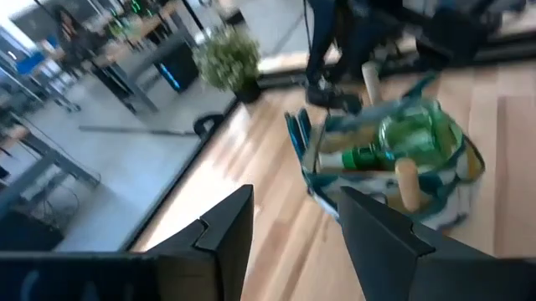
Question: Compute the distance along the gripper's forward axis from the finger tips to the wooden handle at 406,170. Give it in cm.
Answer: 12.2

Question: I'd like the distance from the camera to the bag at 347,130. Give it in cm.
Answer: 36.2

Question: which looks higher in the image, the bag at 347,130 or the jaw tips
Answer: the bag at 347,130

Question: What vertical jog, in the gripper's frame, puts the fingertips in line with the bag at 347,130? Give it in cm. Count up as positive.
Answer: -4.1

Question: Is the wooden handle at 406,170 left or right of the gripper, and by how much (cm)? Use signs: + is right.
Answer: 11.0

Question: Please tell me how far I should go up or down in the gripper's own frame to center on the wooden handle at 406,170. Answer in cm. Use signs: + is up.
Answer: -4.1

